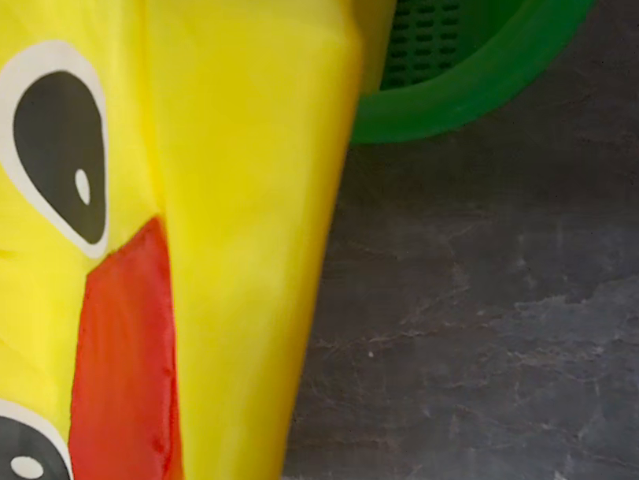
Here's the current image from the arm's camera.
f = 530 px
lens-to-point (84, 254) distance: 13.6 cm
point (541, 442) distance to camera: 26.4 cm
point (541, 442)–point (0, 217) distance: 24.7 cm
